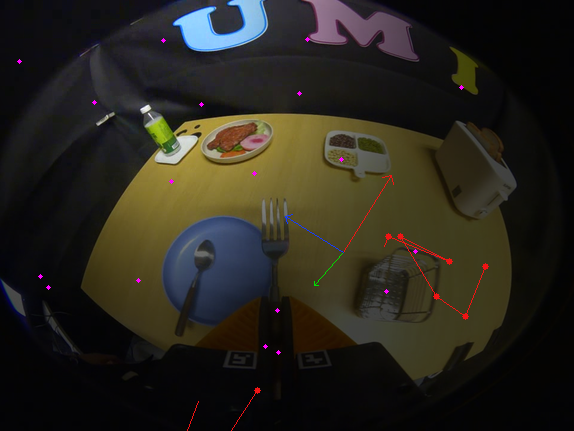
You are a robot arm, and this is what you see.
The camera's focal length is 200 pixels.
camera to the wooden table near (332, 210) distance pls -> 365 mm
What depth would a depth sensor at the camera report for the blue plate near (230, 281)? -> 294 mm
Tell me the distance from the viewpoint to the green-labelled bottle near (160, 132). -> 435 mm
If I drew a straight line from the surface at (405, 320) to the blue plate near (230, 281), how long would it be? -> 300 mm
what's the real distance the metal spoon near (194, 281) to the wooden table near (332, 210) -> 289 mm
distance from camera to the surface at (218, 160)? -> 461 mm
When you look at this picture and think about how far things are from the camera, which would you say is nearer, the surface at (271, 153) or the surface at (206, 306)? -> the surface at (206, 306)
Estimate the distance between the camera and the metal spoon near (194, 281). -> 284 mm
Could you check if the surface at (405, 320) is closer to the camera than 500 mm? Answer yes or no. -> yes
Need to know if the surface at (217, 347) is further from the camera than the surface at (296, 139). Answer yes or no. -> no
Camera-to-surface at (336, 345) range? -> 73 mm
